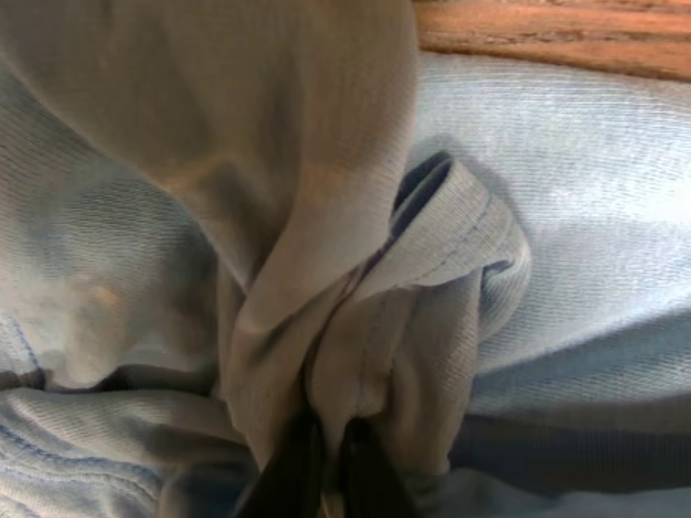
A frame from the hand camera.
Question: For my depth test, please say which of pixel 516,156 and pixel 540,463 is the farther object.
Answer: Pixel 540,463.

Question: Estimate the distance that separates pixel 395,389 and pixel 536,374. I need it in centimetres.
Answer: Approximately 3.1 cm.

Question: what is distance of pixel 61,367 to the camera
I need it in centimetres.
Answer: Approximately 11.2 cm.

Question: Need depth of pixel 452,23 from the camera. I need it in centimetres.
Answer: Approximately 7.5 cm.

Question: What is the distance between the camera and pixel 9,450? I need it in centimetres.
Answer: Approximately 11.4 cm.

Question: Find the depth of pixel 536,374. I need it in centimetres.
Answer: Approximately 10.7 cm.

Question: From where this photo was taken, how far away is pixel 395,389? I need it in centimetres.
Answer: Approximately 10.0 cm.

